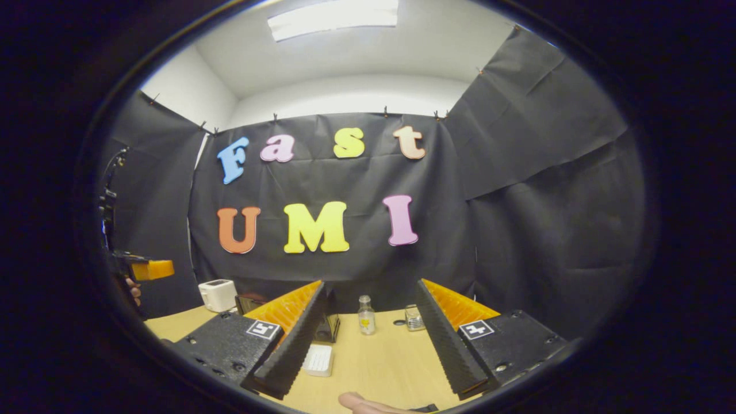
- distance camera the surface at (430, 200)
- 103.0 centimetres
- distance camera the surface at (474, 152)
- 88.4 centimetres
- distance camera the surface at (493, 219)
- 77.2 centimetres
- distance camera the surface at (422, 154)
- 108.4 centimetres
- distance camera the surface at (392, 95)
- 156.1 centimetres
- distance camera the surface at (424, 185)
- 102.7 centimetres
